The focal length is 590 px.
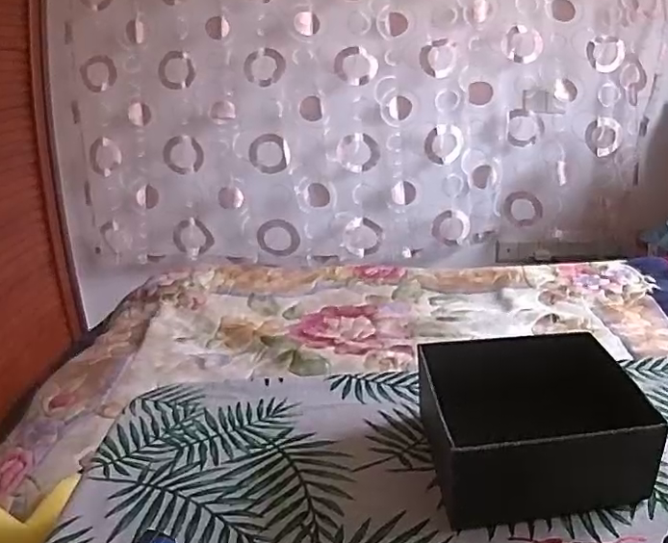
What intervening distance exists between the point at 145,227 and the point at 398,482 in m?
2.076

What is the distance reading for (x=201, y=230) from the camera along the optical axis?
224.9 centimetres

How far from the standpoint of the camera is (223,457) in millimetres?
388

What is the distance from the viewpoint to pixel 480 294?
55.17 inches

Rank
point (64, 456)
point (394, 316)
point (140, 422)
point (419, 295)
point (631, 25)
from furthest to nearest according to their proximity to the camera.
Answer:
1. point (631, 25)
2. point (419, 295)
3. point (394, 316)
4. point (64, 456)
5. point (140, 422)

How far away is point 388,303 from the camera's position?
4.557 feet

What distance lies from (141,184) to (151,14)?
651 mm

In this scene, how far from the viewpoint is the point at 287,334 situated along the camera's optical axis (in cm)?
125.3

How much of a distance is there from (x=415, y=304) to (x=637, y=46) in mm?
1480

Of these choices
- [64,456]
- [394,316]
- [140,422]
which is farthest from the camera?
[394,316]

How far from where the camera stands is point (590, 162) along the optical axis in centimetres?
210.2

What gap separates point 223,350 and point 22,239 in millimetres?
505

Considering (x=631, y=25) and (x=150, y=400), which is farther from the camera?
(x=631, y=25)

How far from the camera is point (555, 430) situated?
14.92 inches

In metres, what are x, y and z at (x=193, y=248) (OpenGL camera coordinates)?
(-0.546, 0.097, -2.270)

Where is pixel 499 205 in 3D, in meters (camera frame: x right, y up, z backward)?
(0.622, 0.262, -2.200)

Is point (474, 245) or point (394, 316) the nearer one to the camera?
point (394, 316)

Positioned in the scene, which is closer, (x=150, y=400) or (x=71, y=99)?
(x=150, y=400)

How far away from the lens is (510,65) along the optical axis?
79.94 inches

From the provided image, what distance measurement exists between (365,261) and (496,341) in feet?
6.187

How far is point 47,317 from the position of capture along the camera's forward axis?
3.999 feet

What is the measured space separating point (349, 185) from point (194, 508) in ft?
6.287

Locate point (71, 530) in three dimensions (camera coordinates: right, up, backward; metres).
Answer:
(-0.171, -0.153, -0.321)
